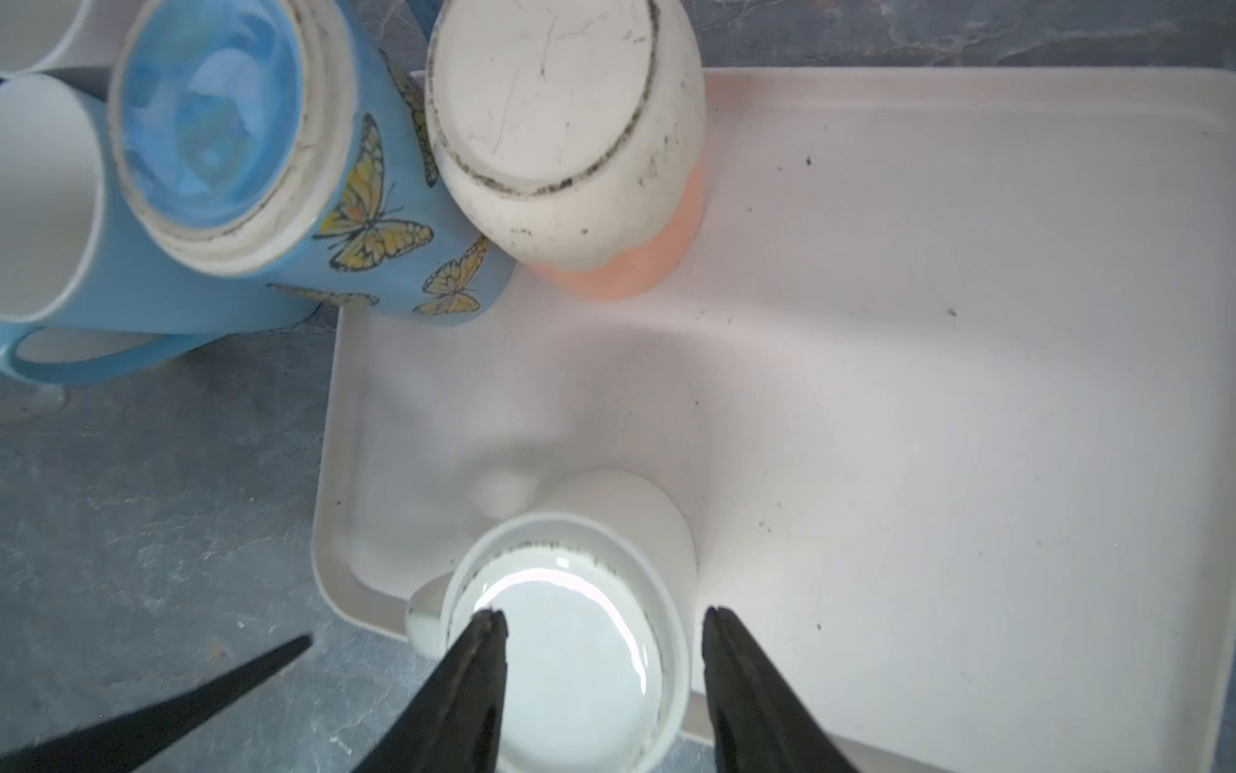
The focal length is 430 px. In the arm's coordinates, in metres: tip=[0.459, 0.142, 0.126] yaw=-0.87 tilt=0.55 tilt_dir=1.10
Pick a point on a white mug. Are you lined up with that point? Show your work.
White mug: pixel (586, 570)
Where the gripper would land: (623, 577)
Gap right in the picture ≈ -0.011 m
Gap up in the picture ≈ 0.001 m
Picture right, in the arm's axes = (cos(yaw), sin(yaw)) = (cos(-0.87), sin(-0.87)) = (0.645, -0.764)
Picture up, in the arm's axes = (-sin(yaw), cos(yaw)) = (0.764, 0.645)
Move = gap right * picture right + gap up * picture up = -0.011 * (0.645, -0.764) + 0.001 * (0.764, 0.645) = (-0.006, 0.009) m
New position = tip + move = (0.459, 0.142) + (-0.006, 0.009) = (0.453, 0.151) m
Distance to move = sqrt((-0.006)^2 + 0.009^2) = 0.011 m
Lined up (within 0.02 m)? 0.011 < 0.02, so yes
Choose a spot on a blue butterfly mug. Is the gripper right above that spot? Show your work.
Blue butterfly mug: pixel (280, 181)
Where the gripper would land: (623, 577)
Gap right in the picture ≈ -0.082 m
Gap up in the picture ≈ 0.099 m
Picture right, in the arm's axes = (cos(yaw), sin(yaw)) = (cos(-0.87), sin(-0.87)) = (0.645, -0.764)
Picture up, in the arm's axes = (-sin(yaw), cos(yaw)) = (0.764, 0.645)
Move = gap right * picture right + gap up * picture up = -0.082 * (0.645, -0.764) + 0.099 * (0.764, 0.645) = (0.023, 0.127) m
New position = tip + move = (0.459, 0.142) + (0.023, 0.127) = (0.482, 0.269) m
Distance to move = sqrt(0.023^2 + 0.127^2) = 0.129 m
Lined up (within 0.02 m)? 0.129 >= 0.02, so no
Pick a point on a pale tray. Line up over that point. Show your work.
Pale tray: pixel (916, 388)
Where the gripper would land: (623, 577)
Gap right in the picture ≈ 0.108 m
Gap up in the picture ≈ 0.052 m
Picture right, in the arm's axes = (cos(yaw), sin(yaw)) = (cos(-0.87), sin(-0.87)) = (0.645, -0.764)
Picture up, in the arm's axes = (-sin(yaw), cos(yaw)) = (0.764, 0.645)
Move = gap right * picture right + gap up * picture up = 0.108 * (0.645, -0.764) + 0.052 * (0.764, 0.645) = (0.109, -0.049) m
New position = tip + move = (0.459, 0.142) + (0.109, -0.049) = (0.568, 0.093) m
Distance to move = sqrt(0.109^2 + (-0.049)^2) = 0.120 m
Lined up already (within 0.02 m)? 0.120 >= 0.02, so no
